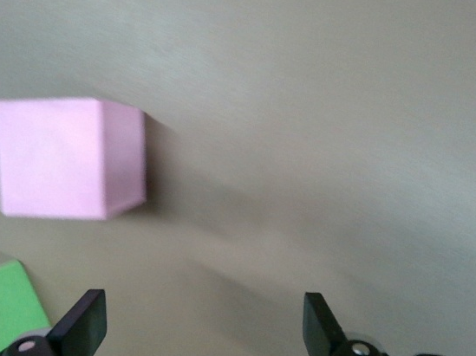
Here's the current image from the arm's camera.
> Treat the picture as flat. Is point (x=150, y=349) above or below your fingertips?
Point (x=150, y=349) appears below the fingertips in the picture.
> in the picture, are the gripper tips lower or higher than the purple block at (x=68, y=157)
In the picture, the gripper tips appear lower than the purple block at (x=68, y=157).
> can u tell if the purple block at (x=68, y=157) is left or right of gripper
I'd say left.
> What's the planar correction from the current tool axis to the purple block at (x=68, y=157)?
Move the gripper 7.1 cm to the left and 7.4 cm up.
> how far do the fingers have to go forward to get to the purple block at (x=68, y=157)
The purple block at (x=68, y=157): 1.4 cm.
